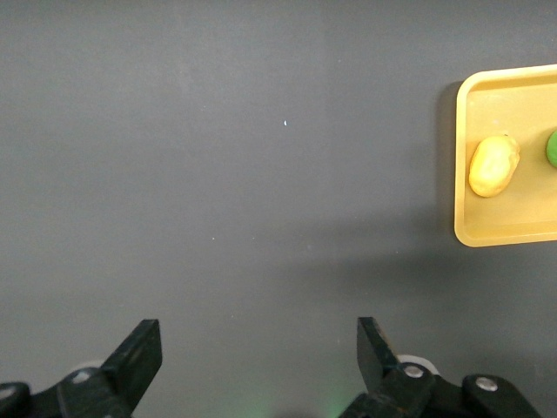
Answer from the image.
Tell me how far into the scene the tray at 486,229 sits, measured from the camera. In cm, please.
55.4 cm

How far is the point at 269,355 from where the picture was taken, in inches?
24.1 in

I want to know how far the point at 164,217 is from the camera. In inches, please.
22.0 in

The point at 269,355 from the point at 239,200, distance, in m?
0.291 m

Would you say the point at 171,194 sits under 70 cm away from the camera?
yes

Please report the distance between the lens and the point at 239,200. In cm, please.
55.1 cm

